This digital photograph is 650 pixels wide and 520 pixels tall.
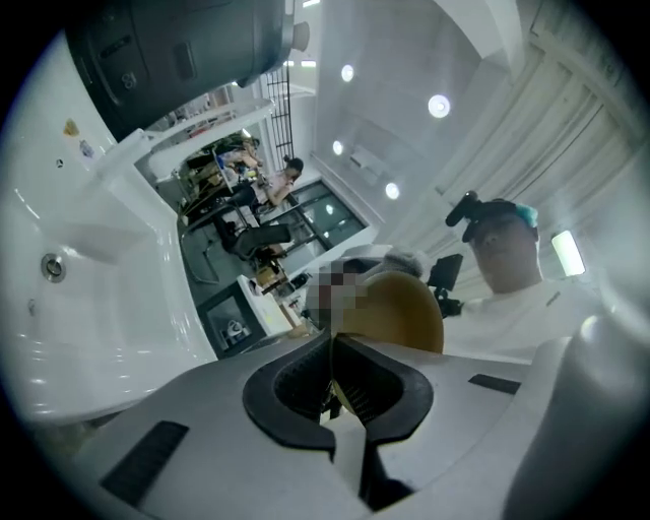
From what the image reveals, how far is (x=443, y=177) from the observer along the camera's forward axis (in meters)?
1.267

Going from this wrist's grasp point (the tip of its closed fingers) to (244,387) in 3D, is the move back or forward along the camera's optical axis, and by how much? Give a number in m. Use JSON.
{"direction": "back", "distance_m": 0.063}

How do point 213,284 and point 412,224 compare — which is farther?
point 412,224

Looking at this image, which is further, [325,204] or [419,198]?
[325,204]

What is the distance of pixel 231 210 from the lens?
1.369 meters

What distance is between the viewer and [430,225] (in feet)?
5.742

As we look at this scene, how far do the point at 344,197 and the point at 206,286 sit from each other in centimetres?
493.9

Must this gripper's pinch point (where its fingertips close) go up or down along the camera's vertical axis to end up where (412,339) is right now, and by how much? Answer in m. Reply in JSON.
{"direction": "down", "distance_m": 0.026}

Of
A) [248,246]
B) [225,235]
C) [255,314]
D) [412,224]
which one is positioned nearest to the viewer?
[255,314]

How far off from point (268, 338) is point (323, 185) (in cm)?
587.6

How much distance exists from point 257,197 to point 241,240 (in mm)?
620

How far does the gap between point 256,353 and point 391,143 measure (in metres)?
4.274

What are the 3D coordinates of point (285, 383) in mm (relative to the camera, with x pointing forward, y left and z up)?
(62, 21, -61)

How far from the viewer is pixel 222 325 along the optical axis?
3.128 ft

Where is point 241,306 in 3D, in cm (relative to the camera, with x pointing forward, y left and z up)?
(83.3, 52.5, -28.6)

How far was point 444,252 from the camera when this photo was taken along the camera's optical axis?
176.4cm

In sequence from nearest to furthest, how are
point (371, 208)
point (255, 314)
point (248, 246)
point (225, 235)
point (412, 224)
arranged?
point (255, 314)
point (225, 235)
point (248, 246)
point (412, 224)
point (371, 208)

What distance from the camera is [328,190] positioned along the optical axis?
18.314ft

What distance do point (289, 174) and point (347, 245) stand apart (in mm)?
3191

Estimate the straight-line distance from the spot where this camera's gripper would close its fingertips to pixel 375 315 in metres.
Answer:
0.041

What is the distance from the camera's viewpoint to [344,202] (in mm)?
5363

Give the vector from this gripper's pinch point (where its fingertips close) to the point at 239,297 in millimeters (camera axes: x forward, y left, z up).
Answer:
(734, 550, -180)

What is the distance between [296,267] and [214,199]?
331.7cm

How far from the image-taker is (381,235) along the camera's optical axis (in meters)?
2.483

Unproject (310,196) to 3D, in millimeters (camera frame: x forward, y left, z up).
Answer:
(5441, 688, 2294)

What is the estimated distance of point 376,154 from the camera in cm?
351.9

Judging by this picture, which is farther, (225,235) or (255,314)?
(225,235)
